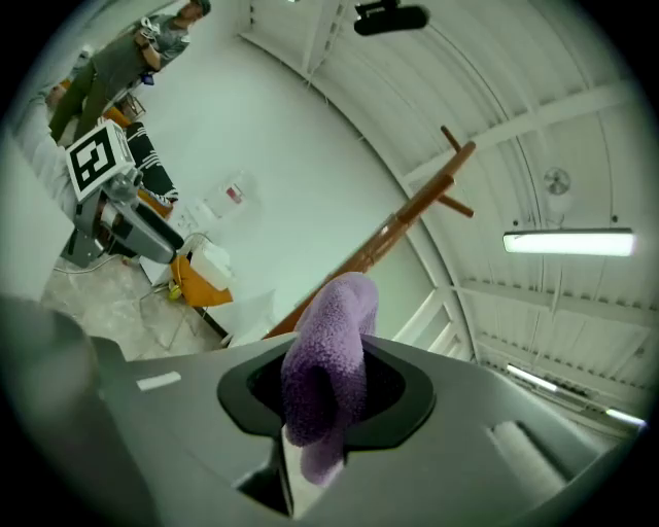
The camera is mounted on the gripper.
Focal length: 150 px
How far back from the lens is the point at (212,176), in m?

1.18

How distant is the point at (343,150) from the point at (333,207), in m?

0.71

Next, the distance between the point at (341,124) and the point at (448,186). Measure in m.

2.07

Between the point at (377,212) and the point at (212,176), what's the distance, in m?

1.79

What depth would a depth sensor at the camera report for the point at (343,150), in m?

1.57

